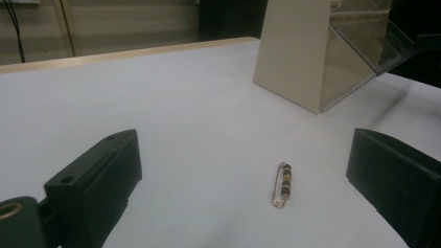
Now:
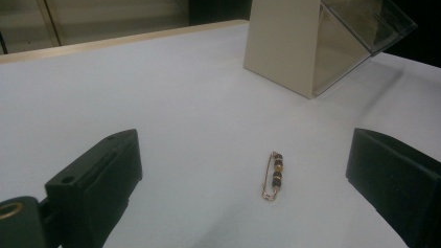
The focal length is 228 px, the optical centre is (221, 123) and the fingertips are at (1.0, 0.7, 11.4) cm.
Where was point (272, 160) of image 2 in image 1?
[281, 170]
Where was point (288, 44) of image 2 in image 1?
[297, 62]
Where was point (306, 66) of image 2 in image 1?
[314, 83]
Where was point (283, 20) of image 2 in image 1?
[293, 39]
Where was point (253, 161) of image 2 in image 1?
[262, 170]
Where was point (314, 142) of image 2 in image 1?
[321, 155]
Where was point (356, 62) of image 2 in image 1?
[362, 81]
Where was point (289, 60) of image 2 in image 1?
[298, 76]
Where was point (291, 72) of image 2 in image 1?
[299, 88]
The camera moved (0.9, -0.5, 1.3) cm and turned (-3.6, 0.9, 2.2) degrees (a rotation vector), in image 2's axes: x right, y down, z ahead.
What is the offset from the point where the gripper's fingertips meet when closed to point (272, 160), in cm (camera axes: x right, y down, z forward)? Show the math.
Match in image 1: (281, 170)
Lens distortion: small
With the camera's turn undone = (281, 170) rotated by (3.6, -0.9, -2.2) degrees = (278, 153)
Parallax in y = 153 - 160 = -7 px, too small to triangulate
Depth by eye ≈ 21.4 cm
Right of the camera = (x - centre x) · depth / focal length = (272 - 221) · 21.4 / 228 = 4.8 cm
Down from the camera = (y - centre y) · depth / focal length = (160 - 123) · 21.4 / 228 = 3.5 cm
Offset = (right, down, depth) - fingertips = (4.8, 3.5, 21.4) - (1.0, 0.7, 11.4) = (3.8, 2.8, 10.0) cm
Is that point where the fingertips would close? no
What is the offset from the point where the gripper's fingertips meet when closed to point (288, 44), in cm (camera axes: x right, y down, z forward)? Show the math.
Match in image 1: (297, 62)
Lens distortion: small
With the camera's turn undone = (297, 62) rotated by (3.6, -0.9, -2.2) degrees = (292, 44)
Parallax in x = 292 - 288 = 4 px, too small to triangulate
Depth by eye ≈ 30.5 cm
Right of the camera ≈ 9.1 cm
Down from the camera ≈ -10.7 cm
Offset = (right, down, depth) - fingertips = (9.1, -10.7, 30.5) - (1.0, 0.7, 11.4) = (8.1, -11.4, 19.1) cm
Is that point where the fingertips would close? no
